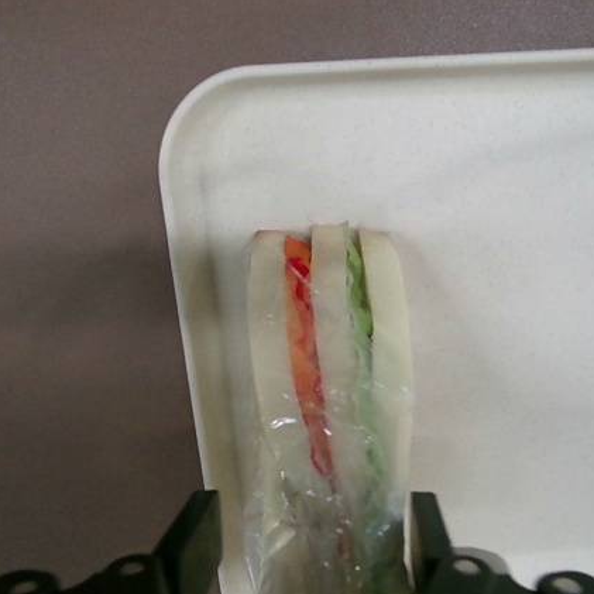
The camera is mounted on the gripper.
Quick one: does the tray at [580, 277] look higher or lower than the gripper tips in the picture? In the picture, the tray at [580, 277] appears higher than the gripper tips.
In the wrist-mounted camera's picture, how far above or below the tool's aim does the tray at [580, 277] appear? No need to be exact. You need 7 centimetres up.
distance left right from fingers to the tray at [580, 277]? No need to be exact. It comes to 9 centimetres to the right.
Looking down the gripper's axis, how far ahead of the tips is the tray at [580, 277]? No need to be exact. 4 centimetres forward.
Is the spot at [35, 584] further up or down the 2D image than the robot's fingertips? In the 2D image, the spot at [35, 584] appears further down.
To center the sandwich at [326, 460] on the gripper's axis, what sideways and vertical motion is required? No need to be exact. Slide 0 centimetres to the right and 2 centimetres up.
